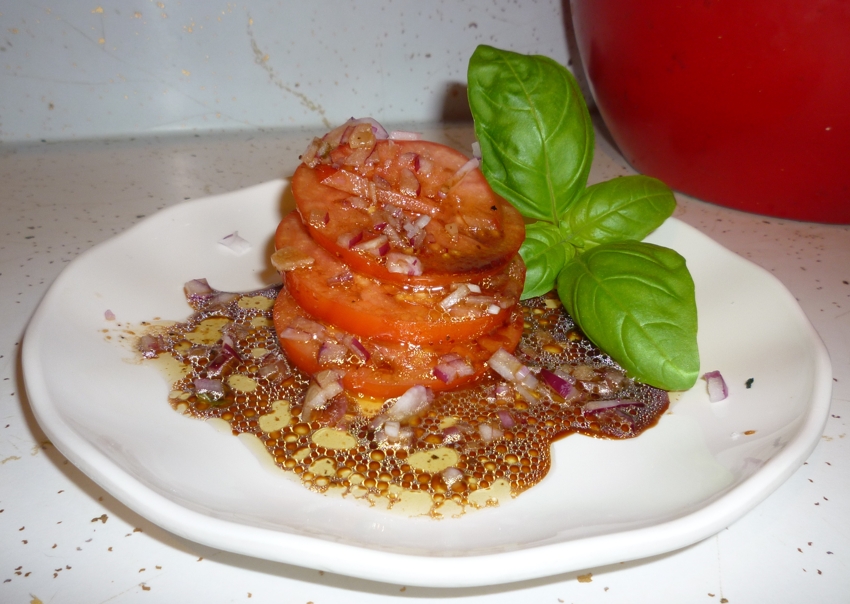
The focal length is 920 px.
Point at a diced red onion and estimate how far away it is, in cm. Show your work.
Pixel: (610, 404)
Edge pixels: (582, 407), (643, 403)
Size in the image = √((643 − 582)² + (407 − 403)²) = 61 px
Real size ≈ 1.6 cm
Depth = focal length × real size ÷ size in the image = 920 × 1.6 ÷ 61 = 24.1 cm
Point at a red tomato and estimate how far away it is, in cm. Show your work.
Pixel: (392, 299)
Edge pixels: (286, 276), (504, 319)
Size in the image = √((504 − 286)² + (319 − 276)²) = 222 px
Real size ≈ 5.9 cm
Depth = focal length × real size ÷ size in the image = 920 × 5.9 ÷ 222 = 24.5 cm
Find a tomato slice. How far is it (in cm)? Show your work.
Pixel: (393, 355)
Edge pixels: (283, 350), (511, 351)
Size in the image = √((511 − 283)² + (351 − 350)²) = 228 px
Real size ≈ 6.1 cm
Depth = focal length × real size ÷ size in the image = 920 × 6.1 ÷ 228 = 24.6 cm
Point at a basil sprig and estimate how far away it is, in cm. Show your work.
Pixel: (585, 219)
Edge pixels: (483, 45), (684, 387)
Size in the image = √((684 − 483)² + (387 − 45)²) = 397 px
Real size ≈ 11.8 cm
Depth = focal length × real size ÷ size in the image = 920 × 11.8 ÷ 397 = 27.3 cm
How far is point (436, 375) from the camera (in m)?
0.246
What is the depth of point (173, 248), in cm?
28.7
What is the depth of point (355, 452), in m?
0.230
